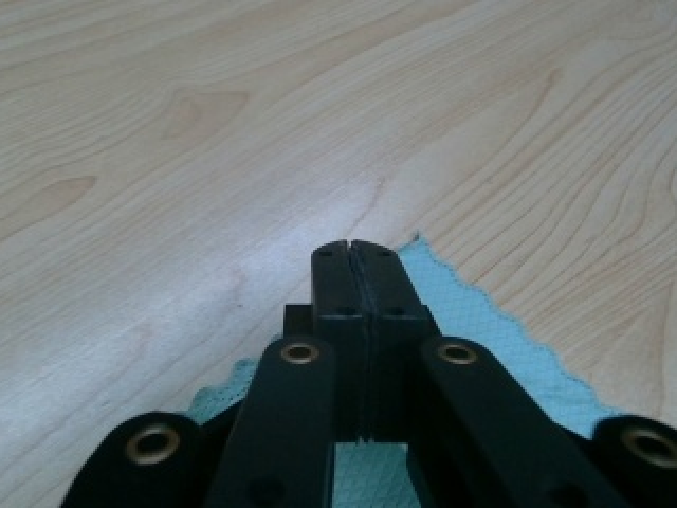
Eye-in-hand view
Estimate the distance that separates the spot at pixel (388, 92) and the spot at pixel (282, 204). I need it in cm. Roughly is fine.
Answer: 7 cm
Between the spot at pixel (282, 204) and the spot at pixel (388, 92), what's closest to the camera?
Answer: The spot at pixel (282, 204)
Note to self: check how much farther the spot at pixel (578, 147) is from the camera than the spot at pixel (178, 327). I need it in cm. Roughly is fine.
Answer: 7 cm
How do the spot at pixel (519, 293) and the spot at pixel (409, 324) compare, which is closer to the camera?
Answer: The spot at pixel (409, 324)
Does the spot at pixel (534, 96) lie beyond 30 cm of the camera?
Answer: No
